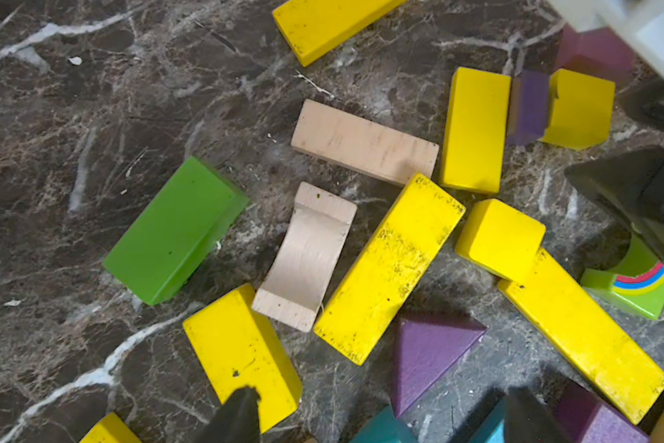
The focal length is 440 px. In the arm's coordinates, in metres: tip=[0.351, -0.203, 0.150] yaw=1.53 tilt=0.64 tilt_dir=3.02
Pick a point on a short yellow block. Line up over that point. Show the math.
Short yellow block: pixel (243, 355)
Spot straight below the gripper: (365, 318)
Offset right in the image ≈ -0.056 m
Offset up in the image ≈ -0.012 m
Image right, in the arm's axes = (cos(yaw), sin(yaw)) = (cos(1.53), sin(1.53)) = (0.041, 0.999)
Image up, in the arm's axes = (-sin(yaw), cos(yaw)) = (-0.999, 0.041)
Move = offset right × image right + offset up × image up = -0.056 × (0.041, 0.999) + (-0.012) × (-0.999, 0.041) = (0.010, -0.056) m
Target = tip + move = (0.351, -0.203) + (0.010, -0.056) = (0.361, -0.259) m
Length of the move = √(0.010² + (-0.056)²) = 0.057 m
Lined up before moving (within 0.02 m)? 0.057 ≥ 0.02, so no
